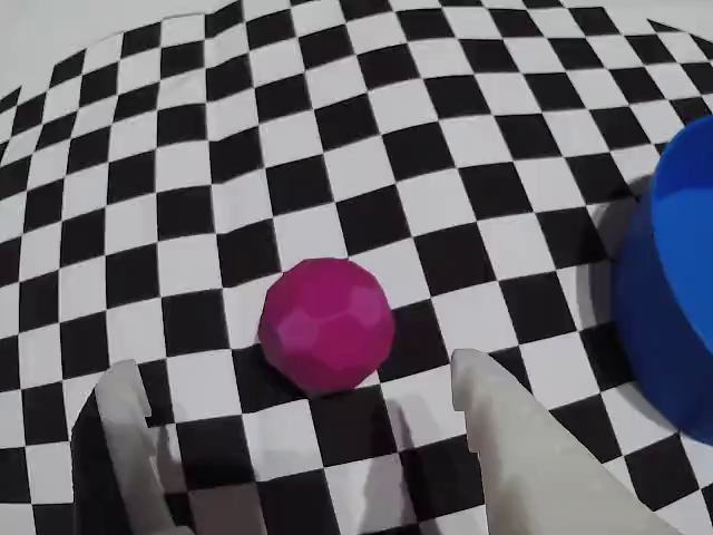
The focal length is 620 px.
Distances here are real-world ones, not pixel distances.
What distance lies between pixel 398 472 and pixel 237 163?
0.382 feet

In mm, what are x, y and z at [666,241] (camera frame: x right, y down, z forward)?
(89, -7, 188)

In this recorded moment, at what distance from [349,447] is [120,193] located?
0.119m

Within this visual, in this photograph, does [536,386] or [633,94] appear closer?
[536,386]

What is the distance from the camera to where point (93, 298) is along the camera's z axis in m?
0.176

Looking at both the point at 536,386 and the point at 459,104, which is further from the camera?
the point at 459,104

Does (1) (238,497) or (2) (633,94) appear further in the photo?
(2) (633,94)

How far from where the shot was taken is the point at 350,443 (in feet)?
0.513

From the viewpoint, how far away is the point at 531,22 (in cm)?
23.7

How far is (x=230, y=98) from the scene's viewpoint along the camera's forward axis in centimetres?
21.8

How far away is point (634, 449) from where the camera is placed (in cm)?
15.5

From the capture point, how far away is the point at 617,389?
0.164 m

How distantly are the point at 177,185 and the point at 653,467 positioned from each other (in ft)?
0.581

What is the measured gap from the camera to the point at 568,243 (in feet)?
0.610

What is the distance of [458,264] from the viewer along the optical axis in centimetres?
17.9

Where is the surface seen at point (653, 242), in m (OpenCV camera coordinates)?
(0.064, -0.005, 0.144)

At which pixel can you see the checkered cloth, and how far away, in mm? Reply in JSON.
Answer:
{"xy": [335, 134], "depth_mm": 204}

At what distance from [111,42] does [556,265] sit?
21.6 centimetres
